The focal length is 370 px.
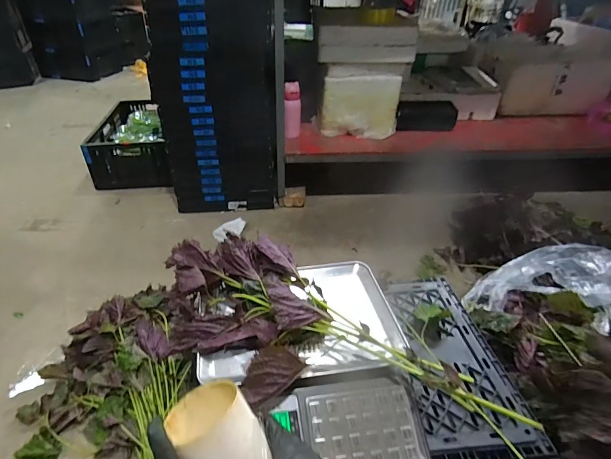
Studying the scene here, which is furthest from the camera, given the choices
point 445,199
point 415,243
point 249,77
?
point 445,199

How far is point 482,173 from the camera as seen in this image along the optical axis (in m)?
1.670

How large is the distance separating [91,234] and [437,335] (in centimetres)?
121.7

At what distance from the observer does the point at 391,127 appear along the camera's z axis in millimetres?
1551

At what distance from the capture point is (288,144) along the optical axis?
1.387 m

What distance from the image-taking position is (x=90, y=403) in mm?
811

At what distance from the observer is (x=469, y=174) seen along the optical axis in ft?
5.463

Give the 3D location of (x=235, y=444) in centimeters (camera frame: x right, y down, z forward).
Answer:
(-5.8, 17.3, 29.3)

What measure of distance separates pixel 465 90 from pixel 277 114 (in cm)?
85.5

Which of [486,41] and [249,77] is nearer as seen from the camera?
[249,77]

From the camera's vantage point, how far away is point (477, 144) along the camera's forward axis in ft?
5.364

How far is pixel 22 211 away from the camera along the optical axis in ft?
4.650

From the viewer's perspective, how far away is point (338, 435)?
22.09 inches

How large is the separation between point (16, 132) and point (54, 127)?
20.5 centimetres

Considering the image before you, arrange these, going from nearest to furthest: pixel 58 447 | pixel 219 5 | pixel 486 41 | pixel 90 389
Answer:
1. pixel 58 447
2. pixel 90 389
3. pixel 219 5
4. pixel 486 41

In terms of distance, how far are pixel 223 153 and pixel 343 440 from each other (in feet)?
3.536

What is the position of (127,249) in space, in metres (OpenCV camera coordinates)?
(-0.644, 0.074, 1.272)

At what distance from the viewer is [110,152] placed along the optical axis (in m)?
1.518

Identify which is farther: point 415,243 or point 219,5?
point 415,243

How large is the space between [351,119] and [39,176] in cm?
148.0

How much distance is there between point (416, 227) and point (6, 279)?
1441mm

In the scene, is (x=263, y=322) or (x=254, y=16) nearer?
(x=263, y=322)

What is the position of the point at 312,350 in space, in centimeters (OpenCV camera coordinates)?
(0.9, 19.9, 61.0)
